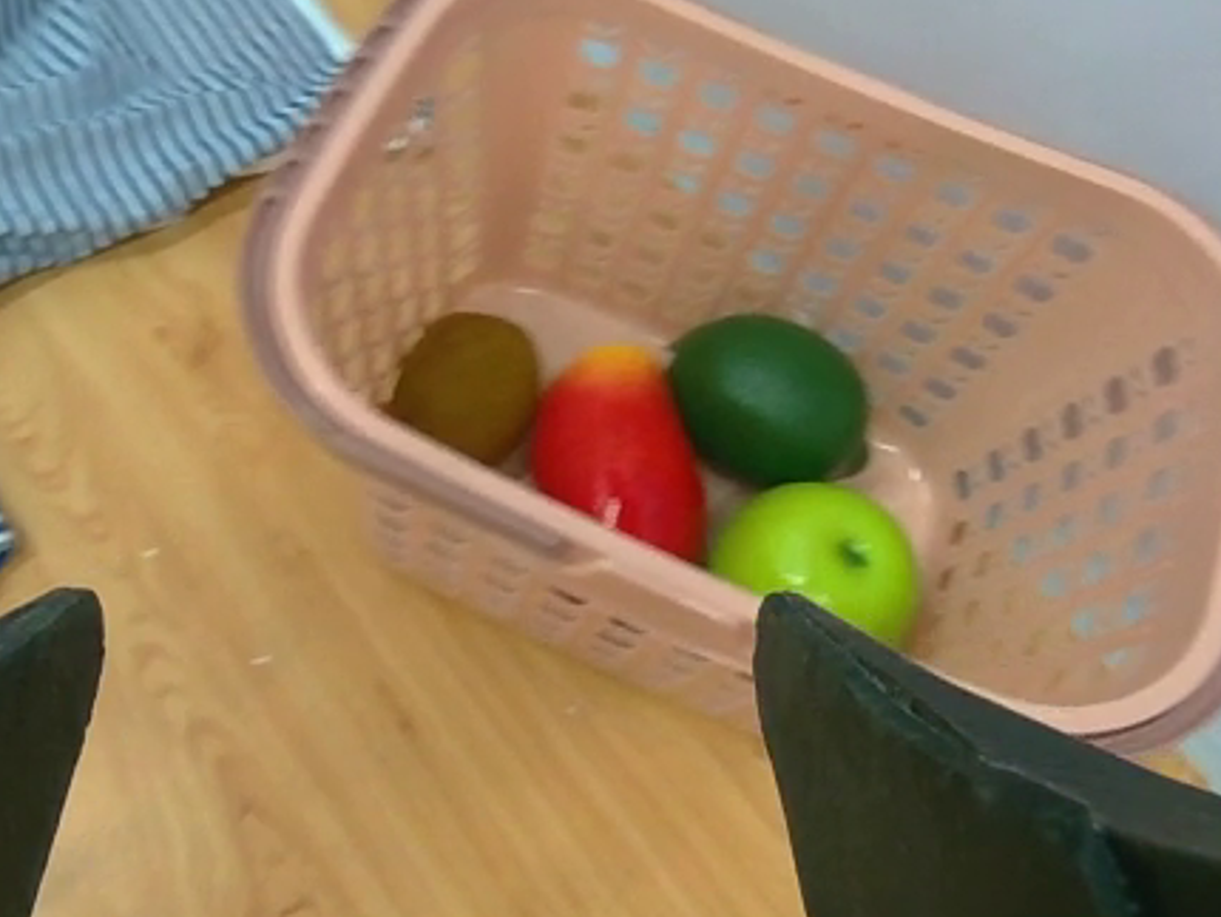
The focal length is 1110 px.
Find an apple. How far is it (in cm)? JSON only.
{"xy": [824, 540], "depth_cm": 40.4}
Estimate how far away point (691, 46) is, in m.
0.376
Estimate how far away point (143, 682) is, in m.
0.433
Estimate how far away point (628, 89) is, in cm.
40.2
